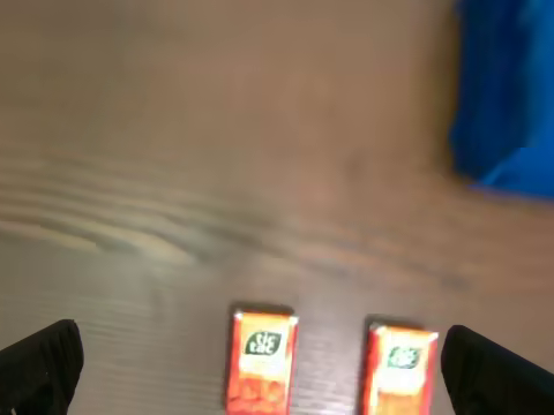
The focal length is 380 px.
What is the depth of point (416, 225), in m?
0.26
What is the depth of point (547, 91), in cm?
23.1
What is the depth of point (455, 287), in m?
0.25
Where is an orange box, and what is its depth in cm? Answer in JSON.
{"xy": [263, 332], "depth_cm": 22.7}
